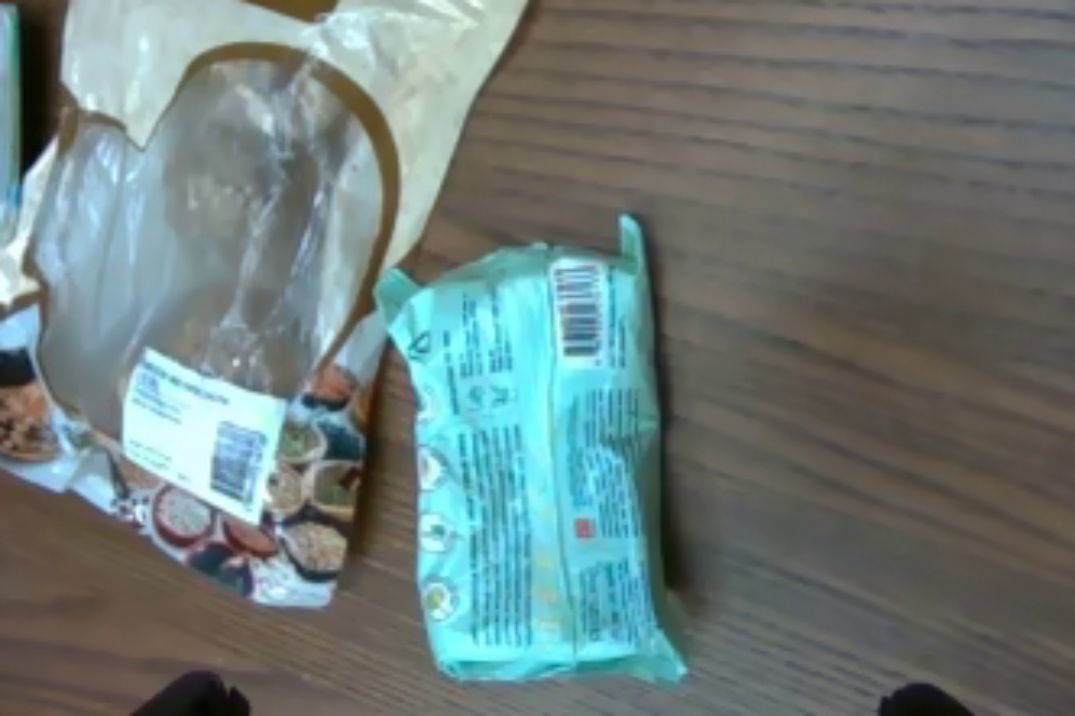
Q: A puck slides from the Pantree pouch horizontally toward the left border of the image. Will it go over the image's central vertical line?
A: No.
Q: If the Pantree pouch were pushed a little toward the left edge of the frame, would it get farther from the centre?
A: Yes.
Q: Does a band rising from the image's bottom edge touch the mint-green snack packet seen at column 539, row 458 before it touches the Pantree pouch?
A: Yes.
